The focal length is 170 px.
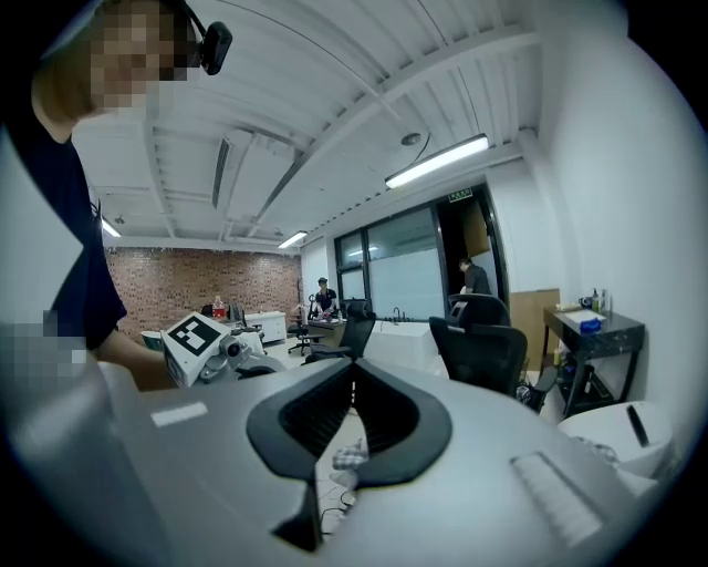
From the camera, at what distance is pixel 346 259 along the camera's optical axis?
13.440 ft

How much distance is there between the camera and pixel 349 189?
8.544ft

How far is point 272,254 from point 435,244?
13.111ft

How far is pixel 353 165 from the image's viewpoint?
2014 mm

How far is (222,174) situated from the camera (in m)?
1.374

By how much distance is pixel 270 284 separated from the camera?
4.163 meters

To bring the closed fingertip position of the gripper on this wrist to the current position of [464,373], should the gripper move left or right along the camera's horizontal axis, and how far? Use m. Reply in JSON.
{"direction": "right", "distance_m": 0.583}

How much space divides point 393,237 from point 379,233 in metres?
0.352

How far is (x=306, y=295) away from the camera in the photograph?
4621 millimetres

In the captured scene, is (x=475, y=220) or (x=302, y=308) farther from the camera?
(x=302, y=308)

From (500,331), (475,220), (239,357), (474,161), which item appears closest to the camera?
(239,357)

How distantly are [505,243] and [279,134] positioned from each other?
2882 millimetres

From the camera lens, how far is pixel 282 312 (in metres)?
4.115

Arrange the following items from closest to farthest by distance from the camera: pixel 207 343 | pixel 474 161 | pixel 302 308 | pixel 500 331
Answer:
pixel 207 343
pixel 500 331
pixel 474 161
pixel 302 308

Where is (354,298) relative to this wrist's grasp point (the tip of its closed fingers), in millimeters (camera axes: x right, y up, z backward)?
(-16, -432, -3761)

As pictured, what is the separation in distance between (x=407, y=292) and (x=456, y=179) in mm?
2012

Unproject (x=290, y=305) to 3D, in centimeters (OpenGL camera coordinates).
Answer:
(-182.1, -76.7, -445.6)

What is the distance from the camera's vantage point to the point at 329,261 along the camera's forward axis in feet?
13.502

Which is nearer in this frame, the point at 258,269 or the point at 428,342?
the point at 428,342

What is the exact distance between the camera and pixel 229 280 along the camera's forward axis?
3.412m

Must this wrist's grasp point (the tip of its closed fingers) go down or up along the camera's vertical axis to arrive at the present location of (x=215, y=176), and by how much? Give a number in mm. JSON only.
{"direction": "up", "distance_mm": 1226}

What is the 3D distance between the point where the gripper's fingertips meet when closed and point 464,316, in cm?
68.1

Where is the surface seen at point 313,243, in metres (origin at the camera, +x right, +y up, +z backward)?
(-1.152, 0.951, -4.460)

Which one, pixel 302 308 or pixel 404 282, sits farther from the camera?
pixel 302 308

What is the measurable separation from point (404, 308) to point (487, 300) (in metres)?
2.513

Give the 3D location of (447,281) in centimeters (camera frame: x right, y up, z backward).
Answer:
(145.7, -6.6, -245.1)

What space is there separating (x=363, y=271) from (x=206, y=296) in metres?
3.597
